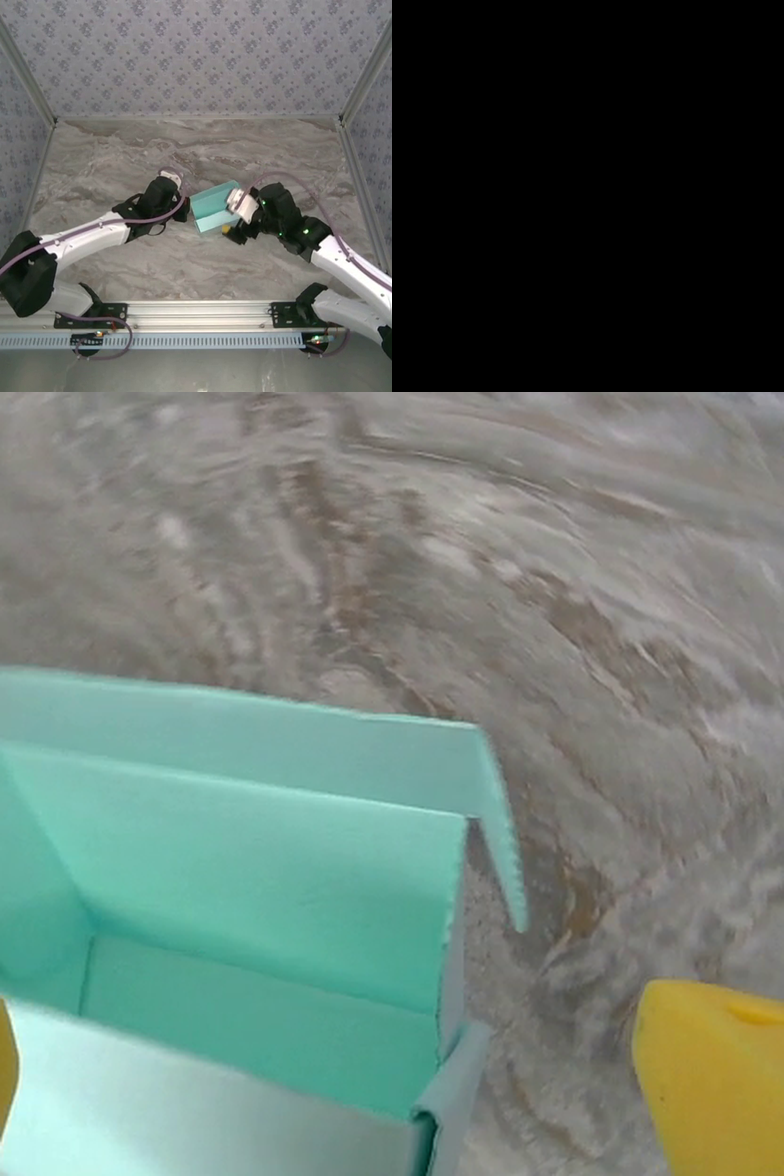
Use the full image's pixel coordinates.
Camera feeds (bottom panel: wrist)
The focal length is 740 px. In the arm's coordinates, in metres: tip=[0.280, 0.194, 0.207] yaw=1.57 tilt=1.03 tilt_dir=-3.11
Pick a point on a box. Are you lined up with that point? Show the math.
Box: pixel (219, 875)
Spot straight below the gripper: (341, 1097)
Error right in the picture: about -0.037 m
Error up in the picture: about 0.070 m
Picture right, in the arm's axes = (cos(yaw), sin(yaw)) = (cos(1.57), sin(1.57)) = (0.001, 1.000)
Picture up, in the arm's axes = (-sin(yaw), cos(yaw)) = (-1.000, 0.001)
Move = error right * picture right + error up * picture up = -0.037 * (0.001, 1.000) + 0.070 * (-1.000, 0.001) = (-0.070, -0.037) m
Goal = tip + move = (0.280, 0.194) + (-0.070, -0.037) = (0.210, 0.157) m
Distance to move = sqrt((-0.070)^2 + (-0.037)^2) = 0.079 m
Lined up (within 0.02 m)? 0.079 >= 0.02, so no
